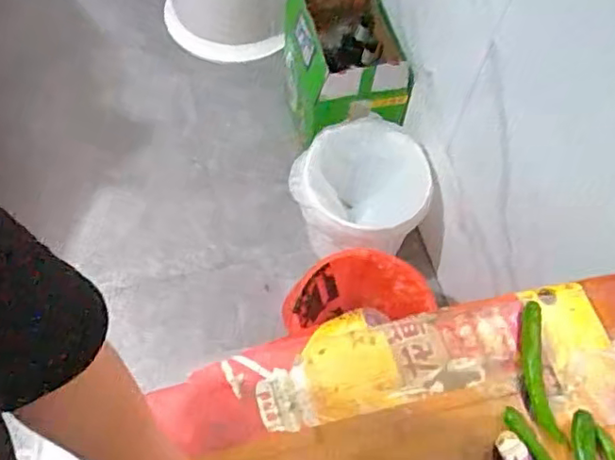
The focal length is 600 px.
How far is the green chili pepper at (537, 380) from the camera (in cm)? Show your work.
Endpoints: (530, 300), (558, 442)
True size ~ 14.8 cm
Apparent size = sqrt((558 - 530)**2 + (442 - 300)**2) = 145 px
Distance = focal length * true size / apparent size = 600 * 14.8 / 145 = 61.2 cm
